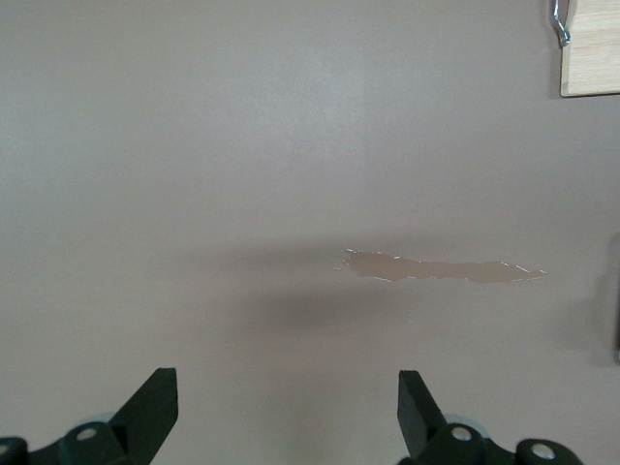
Measured from the camera, is the spot at pixel column 170, row 399 farther than the spot at pixel column 165, row 294? Answer yes or no.
No
Estimate the real-world distance between the spot at pixel column 492, row 232 and the spot at pixel column 564, row 221. I need it in cm. Roughly is fine. Don't use digits.
Ten centimetres
What's the camera depth reading for the spot at pixel column 492, row 232 in cm? Roughly is fine. Don't use digits.
Fifty-two centimetres
what depth is the spot at pixel column 448, row 273 at
I need it in cm. Roughly is fine. Don't use digits.
Fifty-three centimetres
quick q: the spot at pixel column 281, row 84 under 30 centimetres from the cam? Answer yes or no.
No
Estimate the distance from the camera to the spot at pixel column 556, row 200. I need it in cm. Roughly is fine. Don't use digits.
Fifty-one centimetres
Say the depth of the spot at pixel column 564, row 221. I need it in cm. Roughly is fine. Don't use digits.
Fifty-two centimetres
